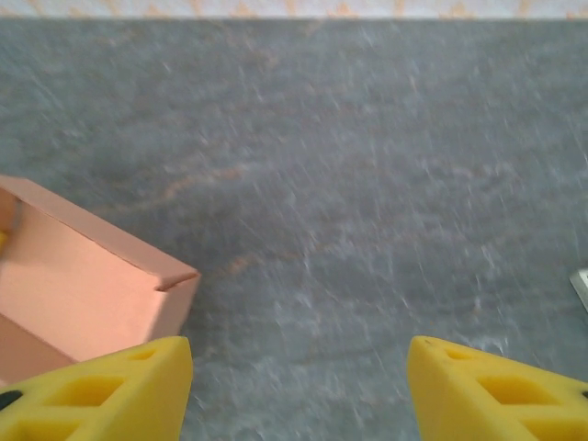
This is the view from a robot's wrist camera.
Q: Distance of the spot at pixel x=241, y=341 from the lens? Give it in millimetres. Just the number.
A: 285
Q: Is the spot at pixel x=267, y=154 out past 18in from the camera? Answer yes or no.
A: no
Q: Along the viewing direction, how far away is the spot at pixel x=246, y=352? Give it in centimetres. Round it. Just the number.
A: 28
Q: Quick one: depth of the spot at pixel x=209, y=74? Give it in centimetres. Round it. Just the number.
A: 44
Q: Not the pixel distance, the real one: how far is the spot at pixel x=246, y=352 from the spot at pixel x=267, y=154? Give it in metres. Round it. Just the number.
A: 0.19
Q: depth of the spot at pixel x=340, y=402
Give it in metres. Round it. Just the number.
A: 0.25
